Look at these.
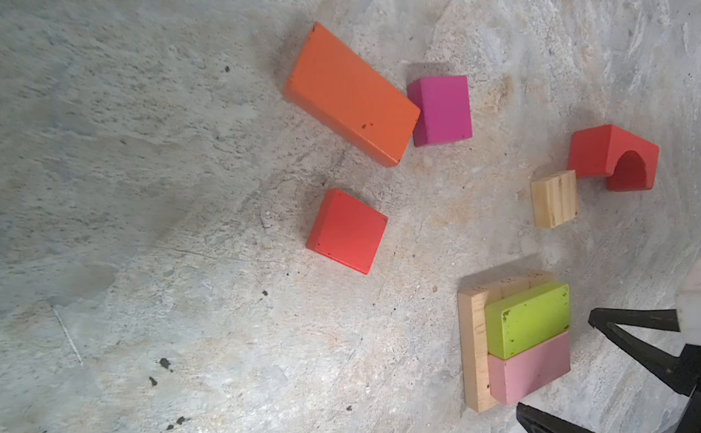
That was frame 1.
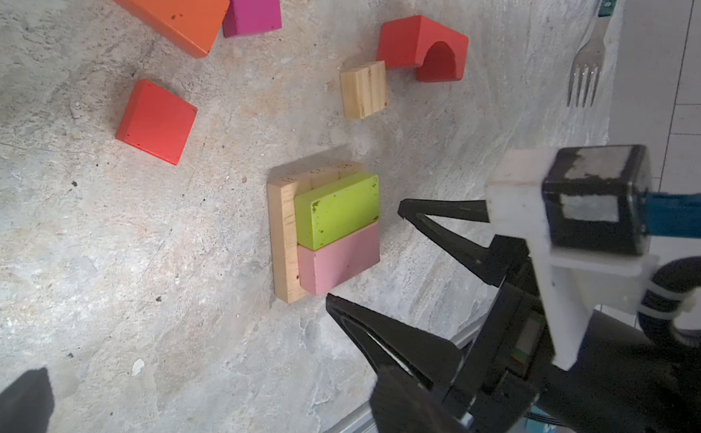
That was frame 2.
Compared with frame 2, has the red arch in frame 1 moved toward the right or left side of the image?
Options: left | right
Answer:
right
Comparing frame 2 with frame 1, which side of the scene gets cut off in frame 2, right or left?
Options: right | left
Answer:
left
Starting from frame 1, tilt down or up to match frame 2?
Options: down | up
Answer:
down
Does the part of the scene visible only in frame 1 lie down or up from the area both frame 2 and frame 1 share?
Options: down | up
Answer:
up
